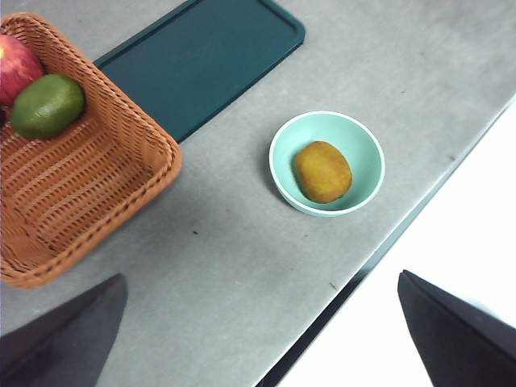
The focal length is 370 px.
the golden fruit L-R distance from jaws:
Right 0.060 m
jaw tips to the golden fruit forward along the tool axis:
0.267 m
